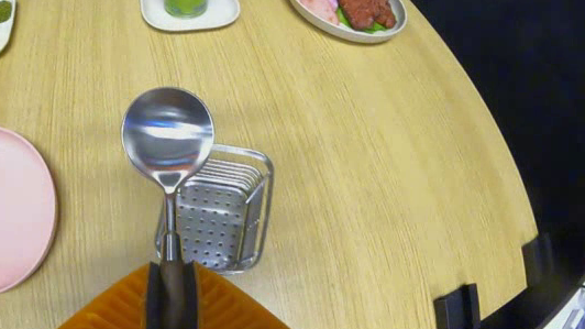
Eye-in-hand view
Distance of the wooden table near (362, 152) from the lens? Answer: The wooden table near (362, 152) appears at a camera distance of 40.4cm.
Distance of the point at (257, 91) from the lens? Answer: The point at (257, 91) appears at a camera distance of 40.9cm.
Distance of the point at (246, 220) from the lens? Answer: The point at (246, 220) appears at a camera distance of 32.5cm.
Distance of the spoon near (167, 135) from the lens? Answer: The spoon near (167, 135) appears at a camera distance of 14.9cm.
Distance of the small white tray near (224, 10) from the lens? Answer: The small white tray near (224, 10) appears at a camera distance of 45.4cm.
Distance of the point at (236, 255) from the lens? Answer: The point at (236, 255) appears at a camera distance of 31.2cm.
